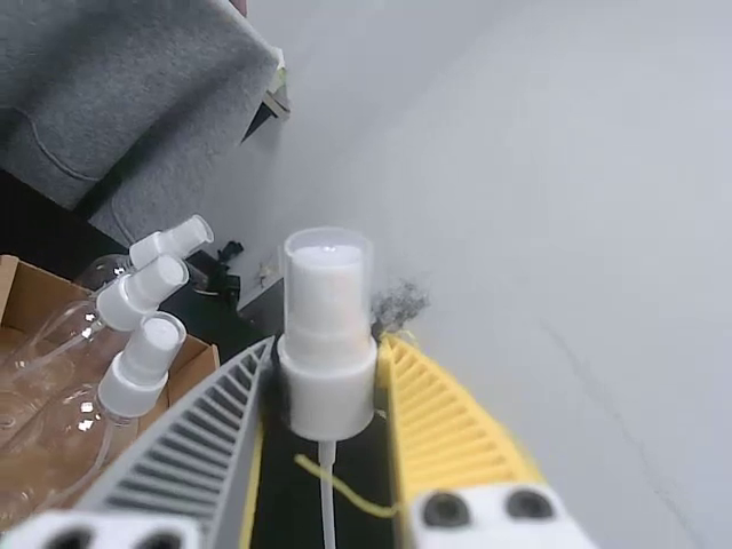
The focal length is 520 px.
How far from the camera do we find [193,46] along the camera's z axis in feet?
1.781

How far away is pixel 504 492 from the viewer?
0.262 feet

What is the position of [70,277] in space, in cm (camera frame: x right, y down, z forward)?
(-21.7, 0.7, 39.9)

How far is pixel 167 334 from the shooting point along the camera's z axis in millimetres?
202

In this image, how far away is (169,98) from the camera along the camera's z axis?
0.573 m

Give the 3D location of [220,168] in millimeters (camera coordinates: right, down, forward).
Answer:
(-160, -120, 622)

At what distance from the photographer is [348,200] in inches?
58.26

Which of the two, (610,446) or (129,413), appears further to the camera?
(610,446)

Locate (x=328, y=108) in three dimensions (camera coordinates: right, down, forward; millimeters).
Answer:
(-82, -544, 1754)

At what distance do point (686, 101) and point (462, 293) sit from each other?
1.653ft

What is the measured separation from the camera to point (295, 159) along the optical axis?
1.761 m

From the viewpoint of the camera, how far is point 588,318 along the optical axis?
0.841 metres

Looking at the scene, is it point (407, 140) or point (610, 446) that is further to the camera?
point (407, 140)

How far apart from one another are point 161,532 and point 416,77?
1530 millimetres

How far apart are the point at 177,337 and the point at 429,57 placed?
4.717ft

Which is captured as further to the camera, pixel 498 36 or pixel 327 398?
pixel 498 36

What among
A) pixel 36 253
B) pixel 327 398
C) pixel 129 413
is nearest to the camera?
pixel 327 398

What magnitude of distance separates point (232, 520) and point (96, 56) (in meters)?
0.579

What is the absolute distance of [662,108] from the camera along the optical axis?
2.931 ft

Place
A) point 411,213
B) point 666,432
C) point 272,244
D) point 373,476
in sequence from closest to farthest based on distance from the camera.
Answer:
point 373,476
point 666,432
point 411,213
point 272,244

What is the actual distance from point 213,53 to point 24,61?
0.187m

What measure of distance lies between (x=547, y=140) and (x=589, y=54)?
0.650 ft

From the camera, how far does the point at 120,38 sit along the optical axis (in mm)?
532
